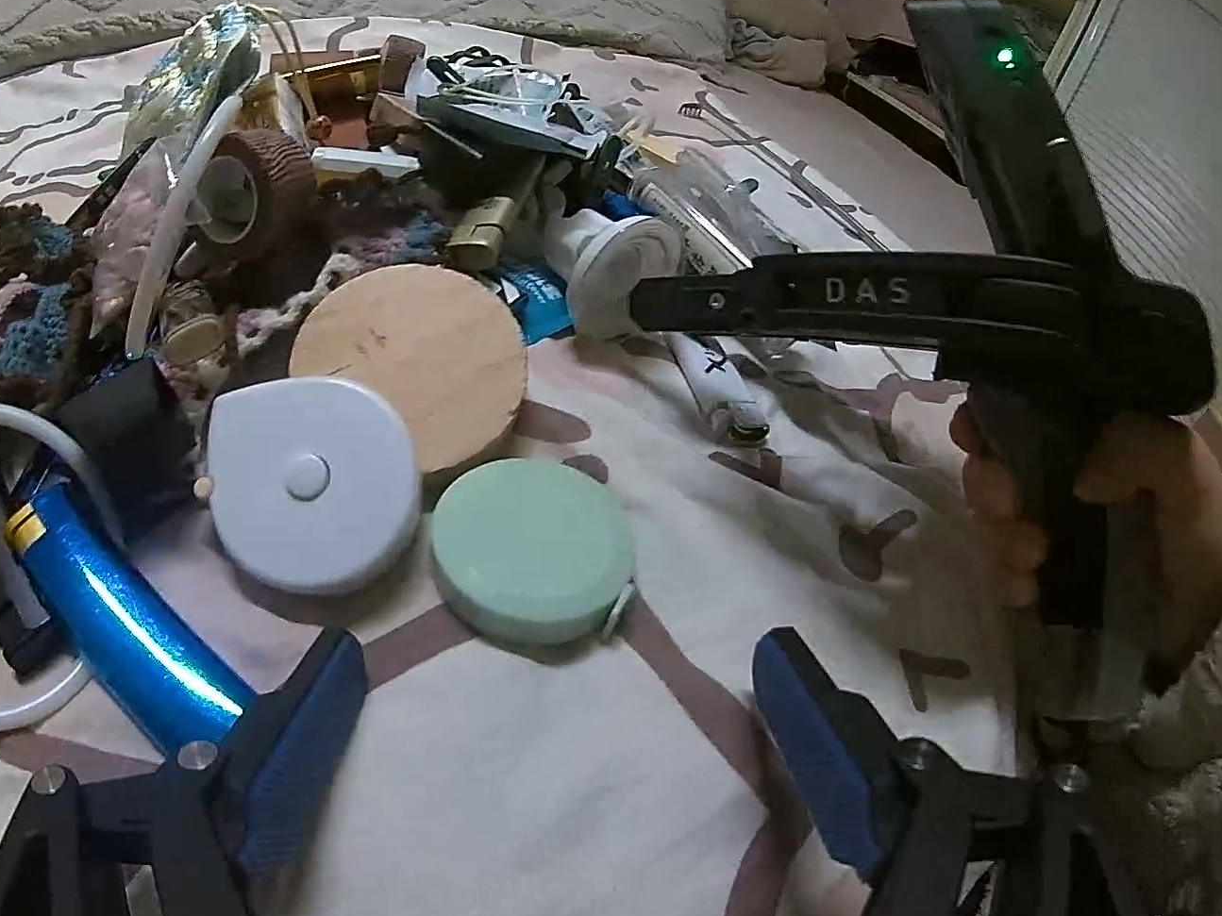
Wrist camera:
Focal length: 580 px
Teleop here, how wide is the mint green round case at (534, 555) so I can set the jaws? 4.4 centimeters
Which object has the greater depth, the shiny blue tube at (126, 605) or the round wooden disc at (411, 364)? the round wooden disc
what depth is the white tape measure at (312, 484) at 11.3 centimeters
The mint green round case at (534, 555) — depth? 12.1 centimeters
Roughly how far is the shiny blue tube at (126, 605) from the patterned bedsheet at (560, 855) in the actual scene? 9.6 centimeters
